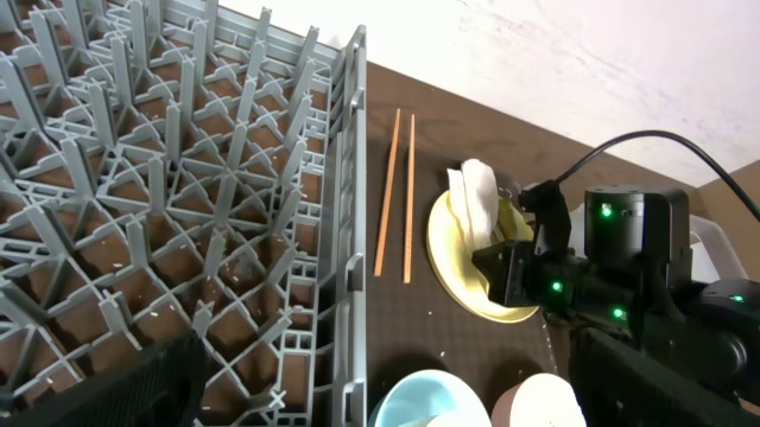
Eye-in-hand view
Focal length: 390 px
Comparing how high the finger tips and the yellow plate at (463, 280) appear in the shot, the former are lower.
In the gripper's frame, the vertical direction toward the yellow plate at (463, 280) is down.
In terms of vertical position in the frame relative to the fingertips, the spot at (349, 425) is further down.
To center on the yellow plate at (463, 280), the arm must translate right.
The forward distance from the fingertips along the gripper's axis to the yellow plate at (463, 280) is 0.31 m.
